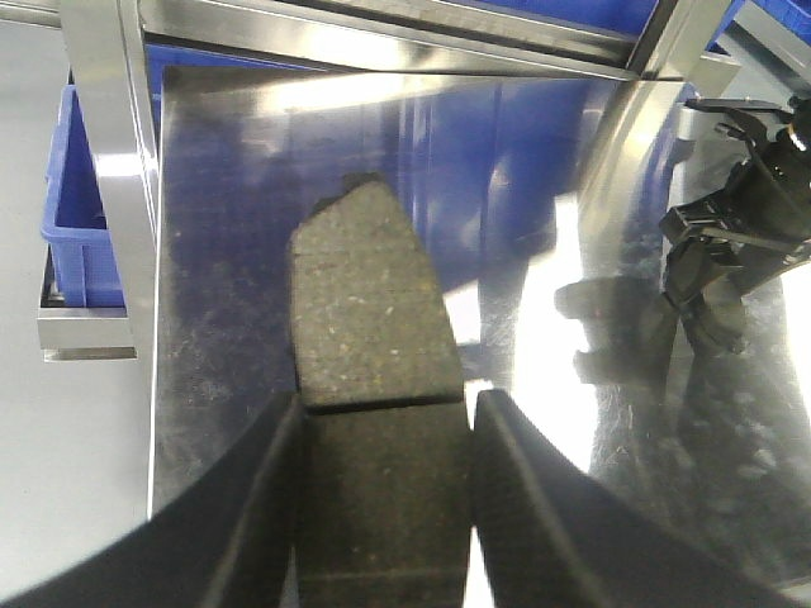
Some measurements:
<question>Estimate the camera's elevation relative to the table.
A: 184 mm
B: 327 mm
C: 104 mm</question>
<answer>B: 327 mm</answer>
